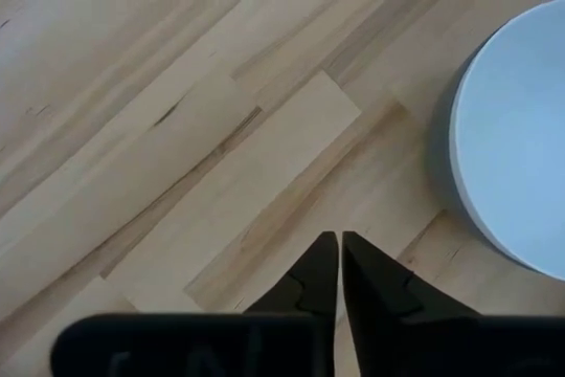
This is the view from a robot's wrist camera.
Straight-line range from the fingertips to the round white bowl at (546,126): 7 inches.
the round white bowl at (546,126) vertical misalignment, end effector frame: Up: 1 inch.
